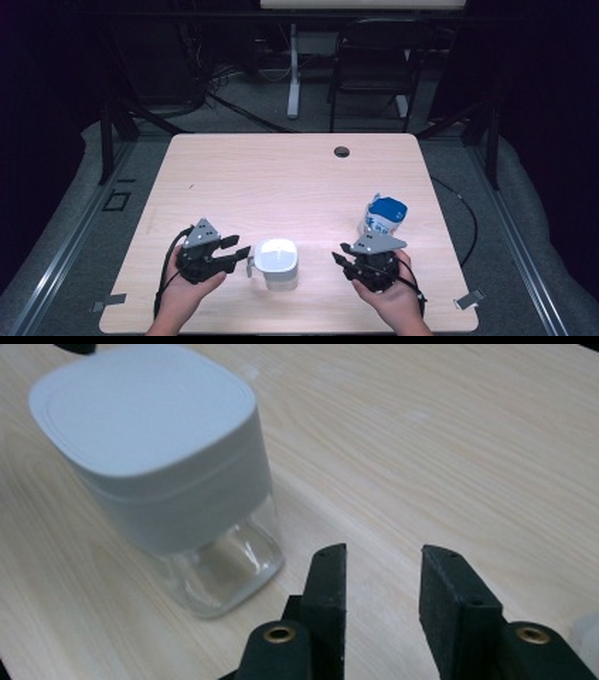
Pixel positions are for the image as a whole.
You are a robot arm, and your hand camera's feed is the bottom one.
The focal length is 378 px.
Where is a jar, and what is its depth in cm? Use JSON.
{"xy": [161, 457], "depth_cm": 13.0}
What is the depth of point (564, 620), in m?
0.23
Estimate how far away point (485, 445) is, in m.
0.32
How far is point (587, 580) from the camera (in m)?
0.25
